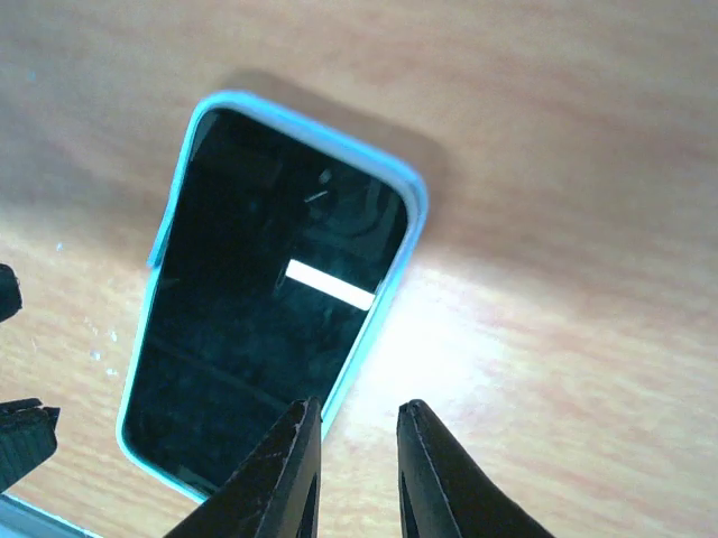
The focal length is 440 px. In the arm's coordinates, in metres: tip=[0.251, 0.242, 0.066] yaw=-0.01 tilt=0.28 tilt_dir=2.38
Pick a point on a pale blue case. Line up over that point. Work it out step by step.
Pale blue case: pixel (320, 137)
Where the gripper would land: (394, 323)
Offset right in the image ≈ -0.023 m
Offset up in the image ≈ 0.061 m
Image right, in the arm's axes = (cos(yaw), sin(yaw)) = (cos(-0.01), sin(-0.01)) = (1.000, -0.010)
Image up, in the arm's axes = (-sin(yaw), cos(yaw)) = (0.010, 1.000)
Move = offset right * image right + offset up * image up = -0.023 * (1.000, -0.010) + 0.061 * (0.010, 1.000) = (-0.022, 0.061) m
Goal = tip + move = (0.251, 0.242) + (-0.022, 0.061) = (0.229, 0.303) m
Distance to move = sqrt((-0.022)^2 + 0.061^2) = 0.065 m
Lined up before moving (within 0.02 m)? 0.065 >= 0.02, so no
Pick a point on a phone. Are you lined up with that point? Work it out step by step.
Phone: pixel (293, 223)
Where the gripper would land: (394, 323)
Offset right in the image ≈ -0.030 m
Offset up in the image ≈ 0.035 m
Image right, in the arm's axes = (cos(yaw), sin(yaw)) = (cos(-0.01), sin(-0.01)) = (1.000, -0.010)
Image up, in the arm's axes = (-sin(yaw), cos(yaw)) = (0.010, 1.000)
Move = offset right * image right + offset up * image up = -0.030 * (1.000, -0.010) + 0.035 * (0.010, 1.000) = (-0.030, 0.035) m
Goal = tip + move = (0.251, 0.242) + (-0.030, 0.035) = (0.221, 0.277) m
Distance to move = sqrt((-0.030)^2 + 0.035^2) = 0.046 m
Lined up (within 0.02 m)? 0.046 >= 0.02, so no
